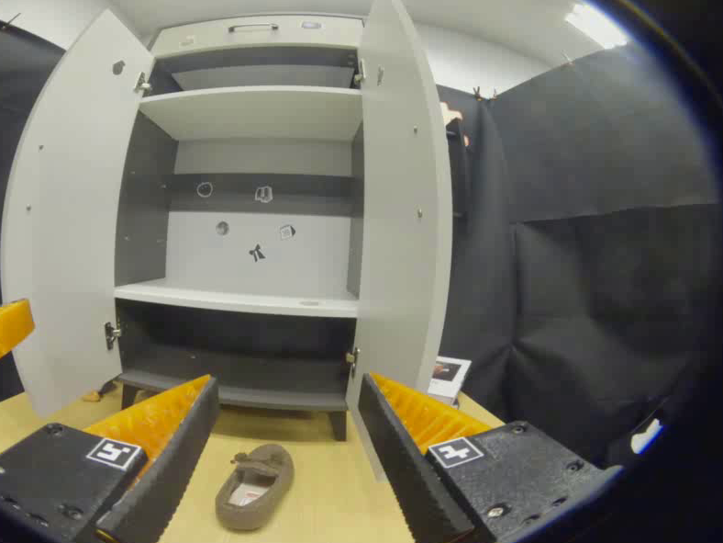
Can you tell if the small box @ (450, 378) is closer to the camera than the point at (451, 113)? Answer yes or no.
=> Yes
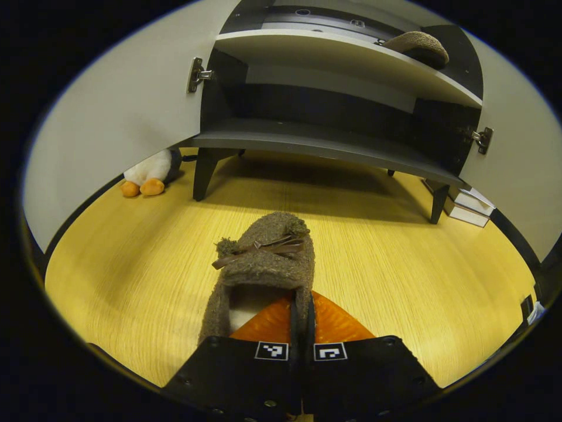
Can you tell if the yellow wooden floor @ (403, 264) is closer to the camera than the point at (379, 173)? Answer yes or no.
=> Yes
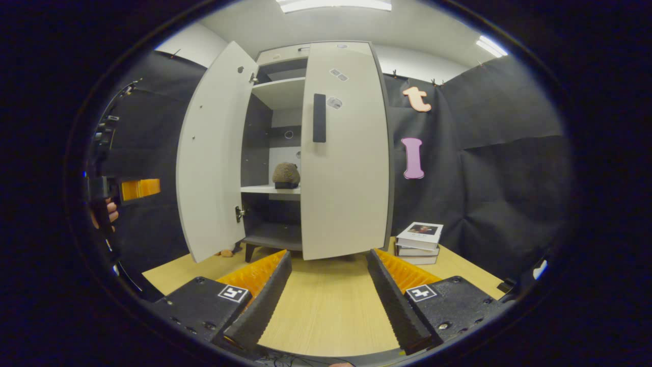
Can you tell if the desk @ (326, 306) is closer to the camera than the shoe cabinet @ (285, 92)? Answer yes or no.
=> Yes
